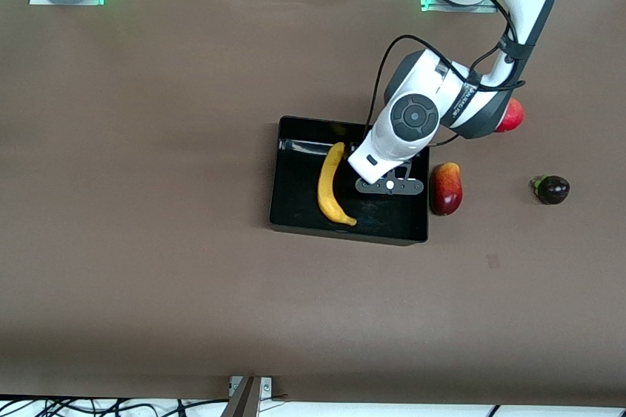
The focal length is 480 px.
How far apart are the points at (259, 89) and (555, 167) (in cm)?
70.8
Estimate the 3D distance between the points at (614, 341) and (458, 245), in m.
0.354
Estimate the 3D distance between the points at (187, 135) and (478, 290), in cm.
72.8
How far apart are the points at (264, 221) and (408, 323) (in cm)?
36.8
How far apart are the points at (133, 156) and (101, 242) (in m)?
0.209
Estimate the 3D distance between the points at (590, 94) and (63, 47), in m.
1.306
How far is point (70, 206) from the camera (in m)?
1.083
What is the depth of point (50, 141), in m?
1.131
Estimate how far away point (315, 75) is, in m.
1.189
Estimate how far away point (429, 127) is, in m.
0.702
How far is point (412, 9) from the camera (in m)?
1.251
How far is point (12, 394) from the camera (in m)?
0.962
